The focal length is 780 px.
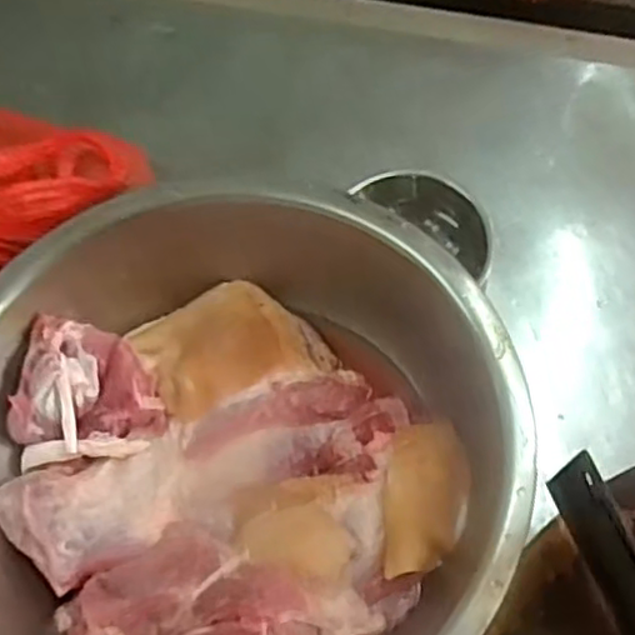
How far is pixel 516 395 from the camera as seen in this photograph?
0.473 meters

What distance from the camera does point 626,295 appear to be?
2.026ft

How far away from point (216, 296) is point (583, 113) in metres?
0.379

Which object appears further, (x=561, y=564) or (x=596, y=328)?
(x=596, y=328)

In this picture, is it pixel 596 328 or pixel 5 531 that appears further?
pixel 596 328

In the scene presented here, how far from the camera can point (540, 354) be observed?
1.966 ft

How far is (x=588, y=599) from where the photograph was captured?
0.463 meters

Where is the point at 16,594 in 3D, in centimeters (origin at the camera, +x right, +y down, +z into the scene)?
(-19.1, 17.9, 50.6)

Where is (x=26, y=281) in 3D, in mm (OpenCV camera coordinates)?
(-192, -20, 559)

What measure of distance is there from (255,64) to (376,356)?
32.2 cm

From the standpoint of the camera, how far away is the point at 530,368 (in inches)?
23.29

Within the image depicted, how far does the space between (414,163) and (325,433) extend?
10.68 inches

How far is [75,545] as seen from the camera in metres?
0.517

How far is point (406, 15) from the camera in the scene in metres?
1.902

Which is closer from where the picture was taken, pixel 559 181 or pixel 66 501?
pixel 66 501

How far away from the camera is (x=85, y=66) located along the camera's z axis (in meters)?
0.777

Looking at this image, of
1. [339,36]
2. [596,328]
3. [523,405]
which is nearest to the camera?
[523,405]

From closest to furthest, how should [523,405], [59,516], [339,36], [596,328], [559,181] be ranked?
[523,405], [59,516], [596,328], [559,181], [339,36]

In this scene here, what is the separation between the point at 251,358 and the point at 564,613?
272mm

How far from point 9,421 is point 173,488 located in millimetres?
116

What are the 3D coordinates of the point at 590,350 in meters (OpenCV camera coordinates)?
(0.217, 0.027, 0.599)

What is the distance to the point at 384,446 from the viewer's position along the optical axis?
0.535m

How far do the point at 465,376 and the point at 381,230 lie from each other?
12.8cm
